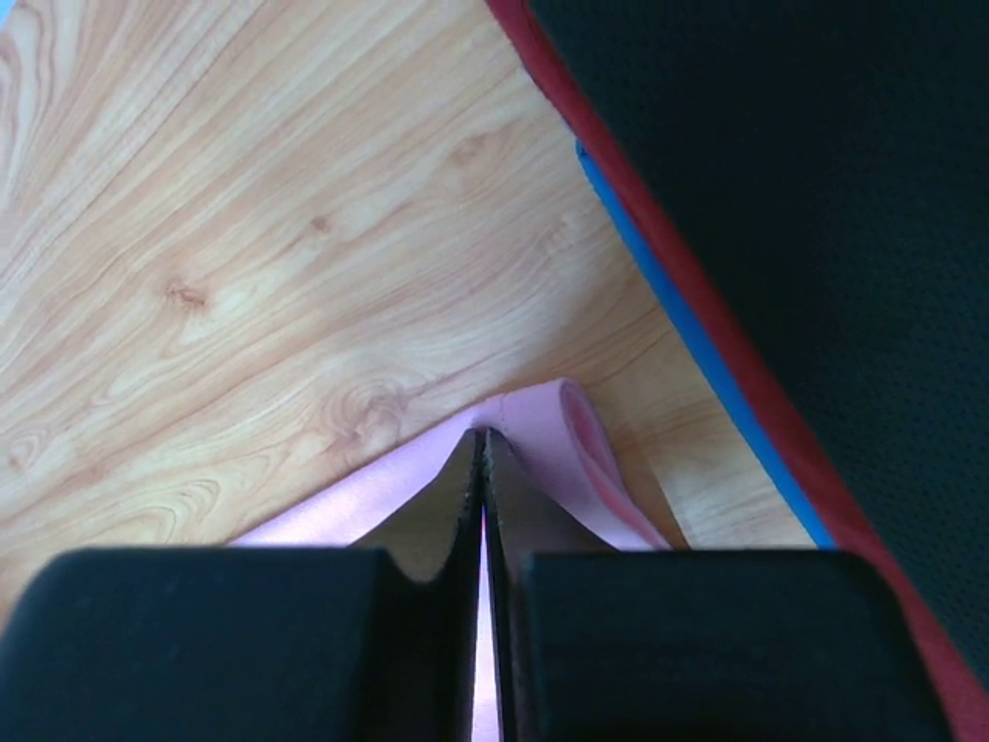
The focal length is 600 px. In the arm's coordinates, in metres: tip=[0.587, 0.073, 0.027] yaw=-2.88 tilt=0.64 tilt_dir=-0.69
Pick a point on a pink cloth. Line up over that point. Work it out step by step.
Pink cloth: pixel (550, 424)
Where the gripper would land: (491, 441)
Error right in the picture ≈ 0.018 m
Error up in the picture ≈ 0.012 m
Picture right, in the arm's axes = (cos(yaw), sin(yaw)) = (cos(-2.88), sin(-2.88)) = (-0.966, -0.259)
Picture up, in the arm's axes = (-sin(yaw), cos(yaw)) = (0.259, -0.966)
Move = error right × picture right + error up × picture up = 0.018 × (-0.966, -0.259) + 0.012 × (0.259, -0.966) = (-0.014, -0.016) m
Target = tip + move = (0.587, 0.073) + (-0.014, -0.016) = (0.573, 0.057) m
Length of the move = √((-0.014)² + (-0.016)²) = 0.021 m
Lined up to begin with (within 0.02 m)? 0.021 ≥ 0.02, so no
